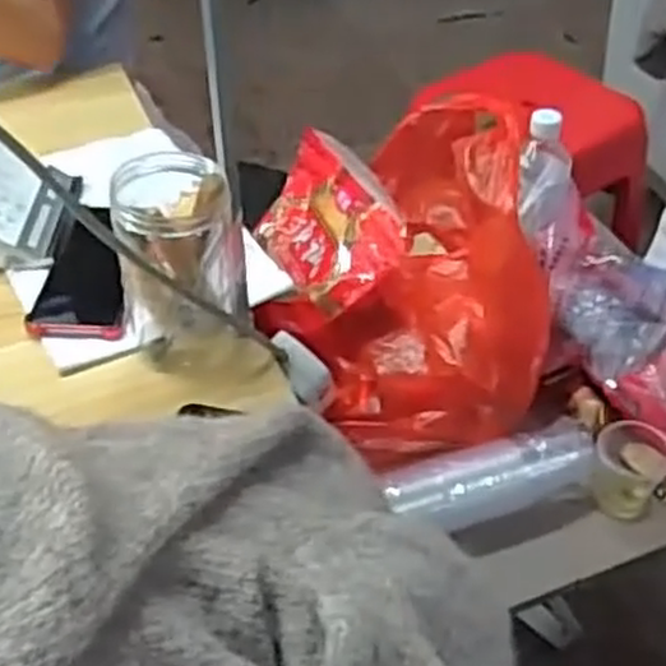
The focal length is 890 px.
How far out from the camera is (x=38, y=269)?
0.794 metres

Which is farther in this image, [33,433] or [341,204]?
[341,204]

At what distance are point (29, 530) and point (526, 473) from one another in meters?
0.482

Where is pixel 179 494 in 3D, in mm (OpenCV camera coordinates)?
(-77, 82, 453)

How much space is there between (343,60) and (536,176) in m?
1.650

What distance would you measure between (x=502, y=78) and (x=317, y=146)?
61.7 centimetres

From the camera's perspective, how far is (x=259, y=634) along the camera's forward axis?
440 mm

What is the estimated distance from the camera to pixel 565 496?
797 millimetres

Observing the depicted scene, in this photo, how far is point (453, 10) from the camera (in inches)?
106.24

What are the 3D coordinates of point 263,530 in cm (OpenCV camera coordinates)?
(-3.8, 10.9, 48.8)

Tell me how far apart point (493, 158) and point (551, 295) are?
0.161 metres

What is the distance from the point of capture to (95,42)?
1.112m

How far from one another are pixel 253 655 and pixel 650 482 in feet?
1.628

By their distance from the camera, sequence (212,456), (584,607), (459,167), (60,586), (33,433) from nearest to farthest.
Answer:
(60,586) < (33,433) < (212,456) < (459,167) < (584,607)

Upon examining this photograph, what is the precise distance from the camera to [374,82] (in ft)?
7.683

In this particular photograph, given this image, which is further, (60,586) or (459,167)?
(459,167)

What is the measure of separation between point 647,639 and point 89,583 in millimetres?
1128

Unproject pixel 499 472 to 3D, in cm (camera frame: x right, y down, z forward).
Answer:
(14.7, 12.4, 77.5)

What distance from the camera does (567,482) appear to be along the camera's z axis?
2.576 feet

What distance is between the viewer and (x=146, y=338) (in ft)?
2.339

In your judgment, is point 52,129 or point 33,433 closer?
point 33,433

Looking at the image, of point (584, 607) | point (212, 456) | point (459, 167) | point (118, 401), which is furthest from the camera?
point (584, 607)

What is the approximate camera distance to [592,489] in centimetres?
80.7
